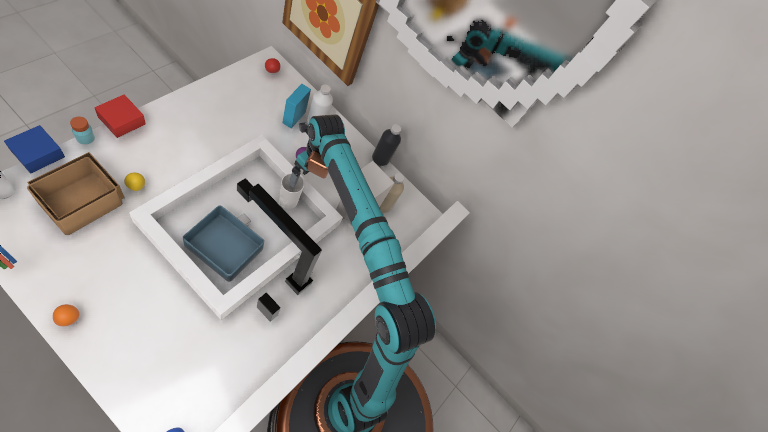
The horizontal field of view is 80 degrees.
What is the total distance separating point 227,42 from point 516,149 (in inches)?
59.17

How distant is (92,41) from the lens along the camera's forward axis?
256.0cm

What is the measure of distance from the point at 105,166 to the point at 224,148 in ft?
1.17

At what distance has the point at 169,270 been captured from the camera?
132.2 cm

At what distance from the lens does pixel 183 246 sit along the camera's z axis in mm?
1352

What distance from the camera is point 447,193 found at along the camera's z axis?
5.617 ft

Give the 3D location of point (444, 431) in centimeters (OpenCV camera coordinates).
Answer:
(28.7, 102.3, 217.5)

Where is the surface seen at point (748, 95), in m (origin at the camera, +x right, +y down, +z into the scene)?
(0.733, -0.242, 0.920)

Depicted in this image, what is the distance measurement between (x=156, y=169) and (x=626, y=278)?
1491 mm

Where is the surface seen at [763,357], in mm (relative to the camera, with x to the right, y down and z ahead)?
(1018, 379, 1228)

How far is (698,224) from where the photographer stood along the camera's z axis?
3.739 feet

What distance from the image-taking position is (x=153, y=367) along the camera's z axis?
120.1 centimetres

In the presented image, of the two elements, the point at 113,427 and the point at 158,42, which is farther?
the point at 158,42

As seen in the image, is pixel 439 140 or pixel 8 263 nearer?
pixel 8 263

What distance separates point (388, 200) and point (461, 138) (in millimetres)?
316

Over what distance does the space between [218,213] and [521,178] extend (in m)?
0.95

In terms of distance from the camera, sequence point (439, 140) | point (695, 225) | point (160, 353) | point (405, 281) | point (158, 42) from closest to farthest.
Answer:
point (405, 281)
point (695, 225)
point (160, 353)
point (439, 140)
point (158, 42)

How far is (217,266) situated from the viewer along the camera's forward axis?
129.5 centimetres

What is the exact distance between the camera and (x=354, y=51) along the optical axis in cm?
155.2

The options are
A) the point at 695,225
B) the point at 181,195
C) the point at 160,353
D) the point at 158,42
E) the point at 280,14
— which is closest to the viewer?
the point at 695,225

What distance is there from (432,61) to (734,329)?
1.11 metres

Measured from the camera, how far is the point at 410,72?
1.49 meters
